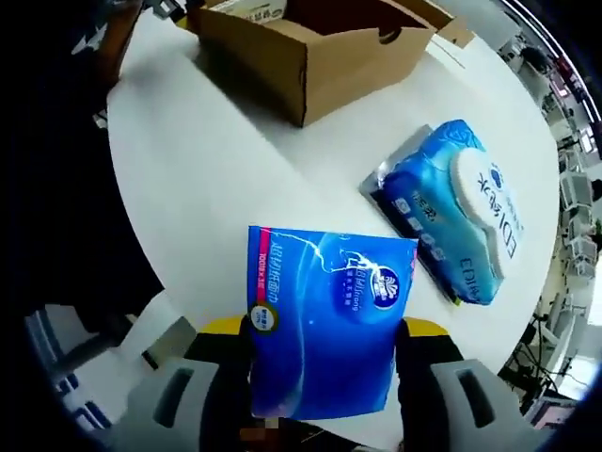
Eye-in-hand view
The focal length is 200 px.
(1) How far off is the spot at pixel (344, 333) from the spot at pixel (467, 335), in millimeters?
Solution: They're about 208 millimeters apart.
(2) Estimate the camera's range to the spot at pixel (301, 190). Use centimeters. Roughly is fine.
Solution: It's roughly 16 centimeters from the lens.
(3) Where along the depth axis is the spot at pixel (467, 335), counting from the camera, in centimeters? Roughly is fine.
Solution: 16 centimeters.
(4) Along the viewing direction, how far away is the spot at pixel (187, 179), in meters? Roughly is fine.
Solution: Estimated at 0.15 meters.
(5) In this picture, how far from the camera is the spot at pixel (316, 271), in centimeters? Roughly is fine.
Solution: That's 9 centimeters.
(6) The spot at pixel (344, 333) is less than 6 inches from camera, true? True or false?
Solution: True
